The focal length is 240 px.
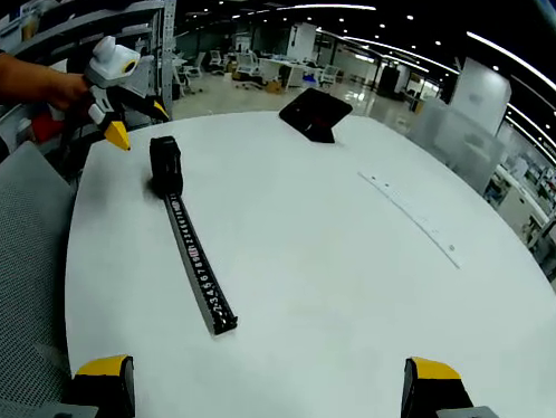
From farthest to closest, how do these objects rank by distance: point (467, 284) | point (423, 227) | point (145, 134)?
1. point (145, 134)
2. point (423, 227)
3. point (467, 284)

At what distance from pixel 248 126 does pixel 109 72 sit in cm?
41.2

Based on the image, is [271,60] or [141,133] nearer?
[141,133]

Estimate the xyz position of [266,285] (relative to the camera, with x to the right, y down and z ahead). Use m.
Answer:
(-0.013, 0.085, 0.253)

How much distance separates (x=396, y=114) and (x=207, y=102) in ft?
11.431

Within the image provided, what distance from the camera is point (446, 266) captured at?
315mm

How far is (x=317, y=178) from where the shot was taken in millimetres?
445

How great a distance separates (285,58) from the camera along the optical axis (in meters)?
4.654

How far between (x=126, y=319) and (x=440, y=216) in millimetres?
573

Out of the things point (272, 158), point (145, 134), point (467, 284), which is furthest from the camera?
point (145, 134)

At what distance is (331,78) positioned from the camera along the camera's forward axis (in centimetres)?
472.9

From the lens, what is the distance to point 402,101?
499.6 cm

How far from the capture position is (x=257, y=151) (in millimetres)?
503

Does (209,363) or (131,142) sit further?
(131,142)

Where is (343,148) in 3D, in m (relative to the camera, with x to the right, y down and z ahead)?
(0.170, -0.162, 0.590)

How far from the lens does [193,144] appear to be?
1.662 ft

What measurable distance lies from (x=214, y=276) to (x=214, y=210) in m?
0.125

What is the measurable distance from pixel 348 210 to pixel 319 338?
226mm

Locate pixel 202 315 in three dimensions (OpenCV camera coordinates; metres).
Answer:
(-0.076, 0.106, 0.212)

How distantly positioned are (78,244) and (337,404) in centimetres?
38.6

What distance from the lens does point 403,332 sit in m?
0.222

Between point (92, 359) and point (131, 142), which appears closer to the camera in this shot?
point (92, 359)

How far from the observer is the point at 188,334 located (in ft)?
0.637
